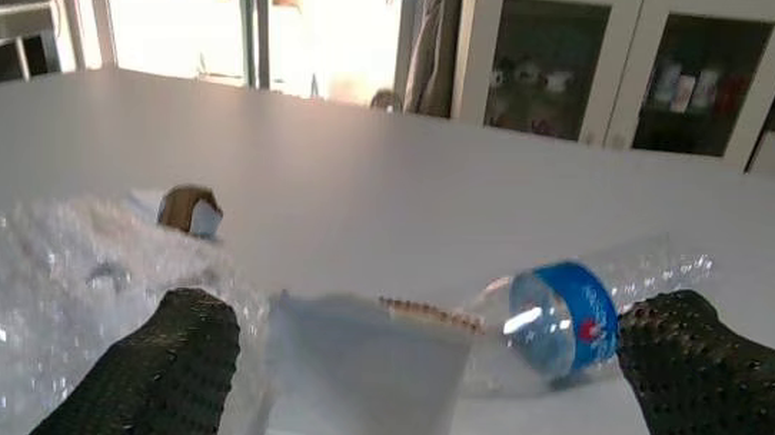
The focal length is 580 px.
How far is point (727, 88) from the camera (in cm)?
125.4
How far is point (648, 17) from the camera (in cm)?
116.9
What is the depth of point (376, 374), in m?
0.164
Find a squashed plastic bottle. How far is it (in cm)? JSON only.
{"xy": [548, 316], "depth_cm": 23.8}
